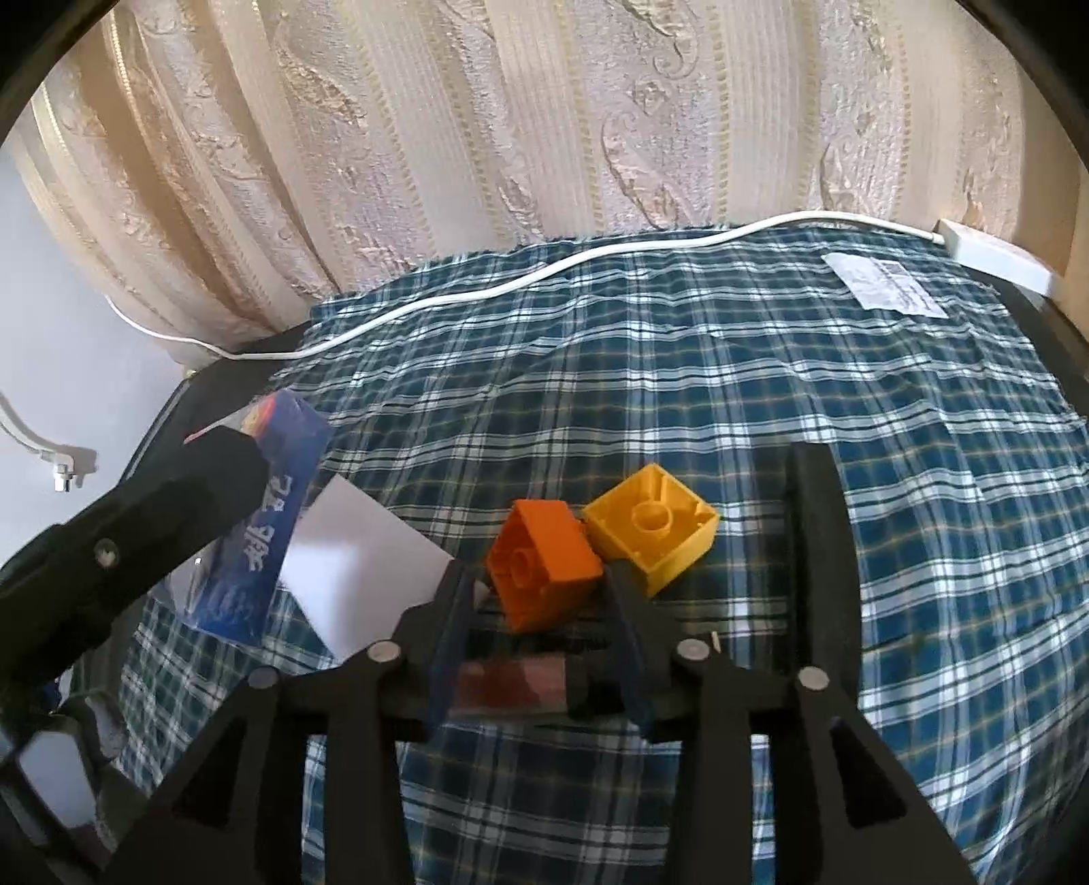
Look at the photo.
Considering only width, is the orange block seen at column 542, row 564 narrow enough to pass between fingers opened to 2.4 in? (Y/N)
Y
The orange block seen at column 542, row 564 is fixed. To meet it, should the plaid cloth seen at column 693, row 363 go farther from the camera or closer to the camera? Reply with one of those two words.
closer
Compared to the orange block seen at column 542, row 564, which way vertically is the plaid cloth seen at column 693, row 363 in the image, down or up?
up
